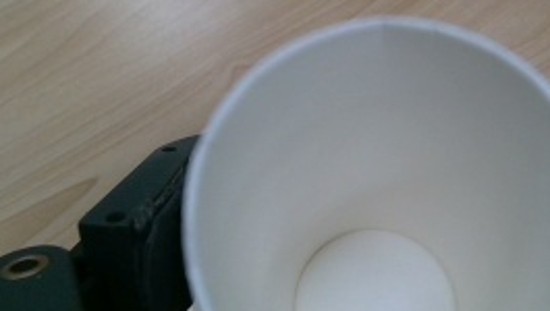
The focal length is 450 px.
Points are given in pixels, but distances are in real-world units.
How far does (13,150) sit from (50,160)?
0.016m

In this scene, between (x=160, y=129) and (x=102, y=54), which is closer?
(x=160, y=129)

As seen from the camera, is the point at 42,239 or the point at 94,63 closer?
the point at 42,239

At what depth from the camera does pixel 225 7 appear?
0.223 metres

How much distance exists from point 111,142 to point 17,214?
41 millimetres

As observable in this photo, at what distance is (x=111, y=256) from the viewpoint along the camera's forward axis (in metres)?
0.071

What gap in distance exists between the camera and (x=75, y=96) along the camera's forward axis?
0.654 feet

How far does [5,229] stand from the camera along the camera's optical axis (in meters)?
0.172

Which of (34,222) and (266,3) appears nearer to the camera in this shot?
(34,222)

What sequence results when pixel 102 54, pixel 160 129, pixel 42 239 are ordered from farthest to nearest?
1. pixel 102 54
2. pixel 160 129
3. pixel 42 239

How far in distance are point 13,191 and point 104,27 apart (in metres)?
0.084

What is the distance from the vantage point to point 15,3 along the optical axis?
228mm

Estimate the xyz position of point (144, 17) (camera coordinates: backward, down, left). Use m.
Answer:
(-0.221, -0.065, 0.060)

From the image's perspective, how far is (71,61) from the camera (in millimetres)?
209

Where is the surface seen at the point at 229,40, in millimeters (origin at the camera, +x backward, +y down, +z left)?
(-212, -53, 20)

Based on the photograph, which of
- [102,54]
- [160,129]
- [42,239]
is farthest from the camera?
[102,54]

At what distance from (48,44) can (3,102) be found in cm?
3.3

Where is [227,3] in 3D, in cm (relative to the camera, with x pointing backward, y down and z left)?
(-22.4, -7.5, 2.2)

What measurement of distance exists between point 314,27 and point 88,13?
0.349 feet

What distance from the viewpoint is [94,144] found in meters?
0.188

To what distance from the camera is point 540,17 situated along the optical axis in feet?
0.704

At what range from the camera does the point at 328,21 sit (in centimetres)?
21.6

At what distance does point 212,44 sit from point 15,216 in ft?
0.342
